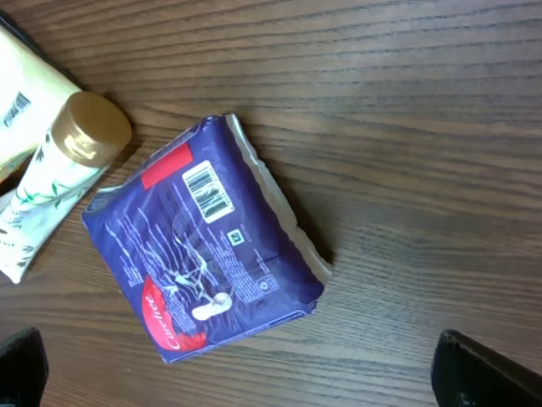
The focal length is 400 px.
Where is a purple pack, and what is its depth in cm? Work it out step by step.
Location: (220, 268)
Endpoints: (149, 159), (258, 332)
Apparent size = sqrt((258 - 149)**2 + (332 - 159)**2) = 204 px
Physical size ~ 12.4 cm
Depth = focal length * physical size / apparent size = 400 * 12.4 / 204 = 24.3 cm
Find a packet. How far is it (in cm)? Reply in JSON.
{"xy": [5, 93], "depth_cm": 29.2}
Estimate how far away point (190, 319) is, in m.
0.256
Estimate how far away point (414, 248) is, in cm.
25.3
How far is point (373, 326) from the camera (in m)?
0.277
